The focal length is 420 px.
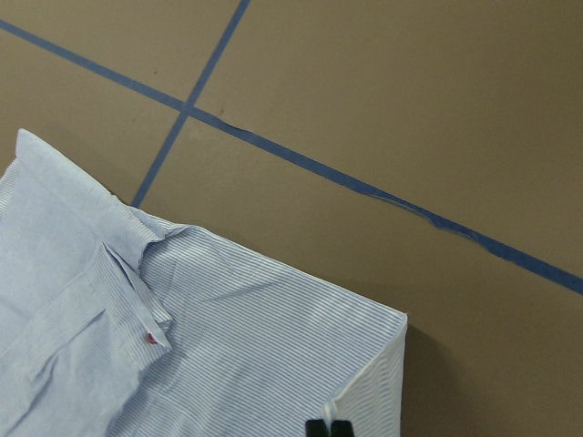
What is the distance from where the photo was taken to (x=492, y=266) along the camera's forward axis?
0.973ft

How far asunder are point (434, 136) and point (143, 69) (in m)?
0.300

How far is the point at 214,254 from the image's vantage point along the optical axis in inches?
14.35

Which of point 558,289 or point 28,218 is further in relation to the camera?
point 28,218

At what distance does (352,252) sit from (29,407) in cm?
32.5

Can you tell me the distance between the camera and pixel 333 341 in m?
0.317

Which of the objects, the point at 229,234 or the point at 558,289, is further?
the point at 229,234

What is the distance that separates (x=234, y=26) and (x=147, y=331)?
29.7 cm

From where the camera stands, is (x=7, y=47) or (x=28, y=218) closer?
(x=28, y=218)

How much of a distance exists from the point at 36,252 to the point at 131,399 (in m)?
0.182

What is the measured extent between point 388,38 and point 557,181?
17.6 cm

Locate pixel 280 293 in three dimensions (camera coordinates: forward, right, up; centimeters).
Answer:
(33.7, -1.0, -6.1)

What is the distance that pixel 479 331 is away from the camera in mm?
290

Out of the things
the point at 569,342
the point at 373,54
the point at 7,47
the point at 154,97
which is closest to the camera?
the point at 569,342

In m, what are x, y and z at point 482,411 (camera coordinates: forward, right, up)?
(0.279, 0.126, -0.130)

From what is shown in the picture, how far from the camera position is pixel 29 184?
17.49 inches

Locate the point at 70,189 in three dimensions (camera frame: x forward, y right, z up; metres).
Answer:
(0.410, -0.216, 0.027)

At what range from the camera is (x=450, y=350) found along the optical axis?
11.56 inches

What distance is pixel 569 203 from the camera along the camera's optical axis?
0.290 meters

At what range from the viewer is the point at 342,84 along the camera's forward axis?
0.363 meters

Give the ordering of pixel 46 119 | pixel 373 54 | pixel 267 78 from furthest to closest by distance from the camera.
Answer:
1. pixel 46 119
2. pixel 267 78
3. pixel 373 54

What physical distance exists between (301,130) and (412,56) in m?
0.110

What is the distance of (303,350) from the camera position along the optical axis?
32.3 centimetres
